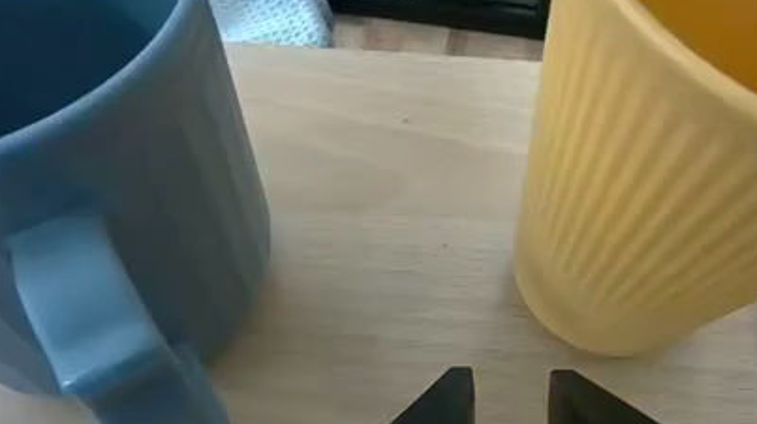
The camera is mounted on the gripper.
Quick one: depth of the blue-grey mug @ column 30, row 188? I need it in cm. 8.5 centimeters.
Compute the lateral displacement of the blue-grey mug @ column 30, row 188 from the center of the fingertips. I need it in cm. 7.0 centimeters left.
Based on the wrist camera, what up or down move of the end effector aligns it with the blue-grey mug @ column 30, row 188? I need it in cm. 4.0 centimeters up.
